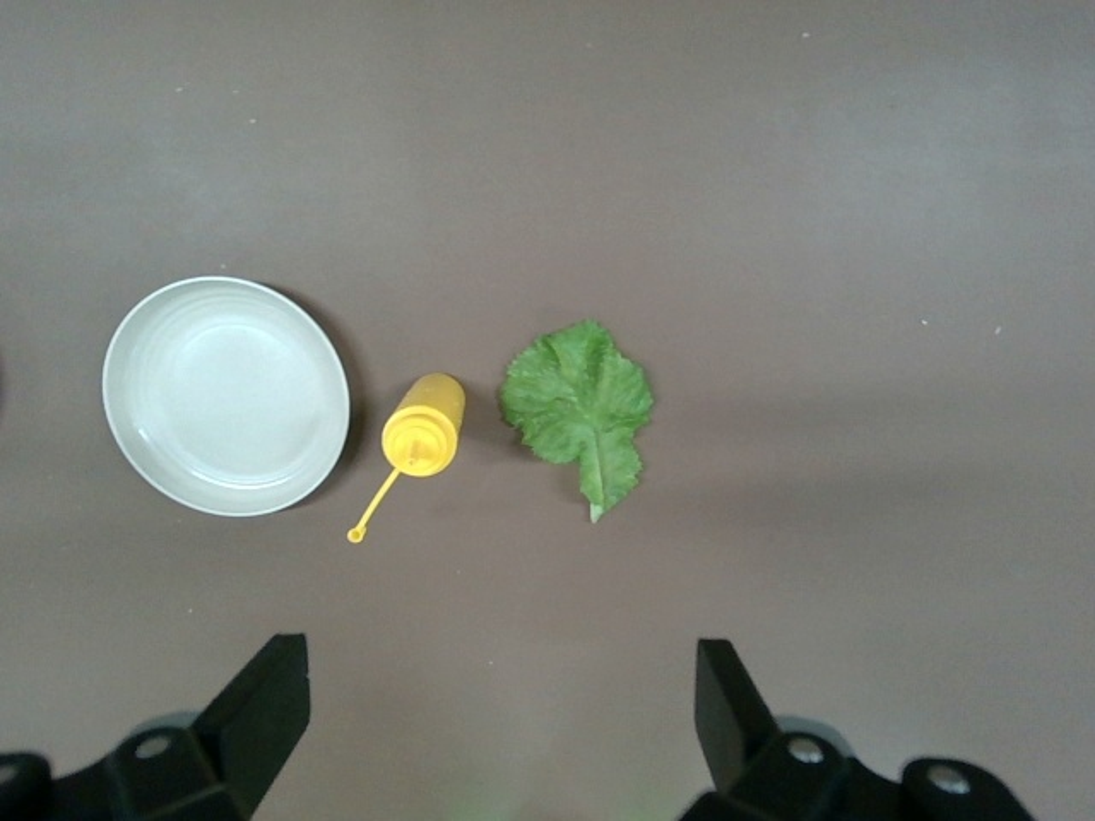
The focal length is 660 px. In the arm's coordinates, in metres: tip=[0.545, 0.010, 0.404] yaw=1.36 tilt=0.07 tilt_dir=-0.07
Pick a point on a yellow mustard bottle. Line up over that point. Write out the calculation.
Yellow mustard bottle: pixel (421, 428)
Where the gripper would land: (528, 399)
Offset right in the picture ≈ -0.066 m
Offset up in the picture ≈ 0.002 m
Picture right, in the arm's axes = (cos(yaw), sin(yaw)) = (cos(1.36), sin(1.36)) = (0.209, 0.978)
Picture up, in the arm's axes = (-sin(yaw), cos(yaw)) = (-0.978, 0.209)
Move = offset right * picture right + offset up * picture up = -0.066 * (0.209, 0.978) + 0.002 * (-0.978, 0.209) = (-0.016, -0.064) m
Target = tip + move = (0.545, 0.010) + (-0.016, -0.064) = (0.529, -0.054) m
Length of the move = sqrt((-0.016)^2 + (-0.064)^2) = 0.066 m
Lined up before the move (within 0.02 m)? 0.066 >= 0.02, so no
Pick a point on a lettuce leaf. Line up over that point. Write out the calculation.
Lettuce leaf: pixel (582, 407)
Where the gripper would land: (528, 399)
Offset right in the picture ≈ 0.042 m
Offset up in the picture ≈ -0.007 m
Picture right, in the arm's axes = (cos(yaw), sin(yaw)) = (cos(1.36), sin(1.36)) = (0.209, 0.978)
Picture up, in the arm's axes = (-sin(yaw), cos(yaw)) = (-0.978, 0.209)
Move = offset right * picture right + offset up * picture up = 0.042 * (0.209, 0.978) + (-0.007) * (-0.978, 0.209) = (0.016, 0.040) m
Target = tip + move = (0.545, 0.010) + (0.016, 0.040) = (0.561, 0.050) m
Length of the move = sqrt(0.016^2 + 0.040^2) = 0.043 m
Lined up before the move (within 0.02 m)? 0.043 >= 0.02, so no
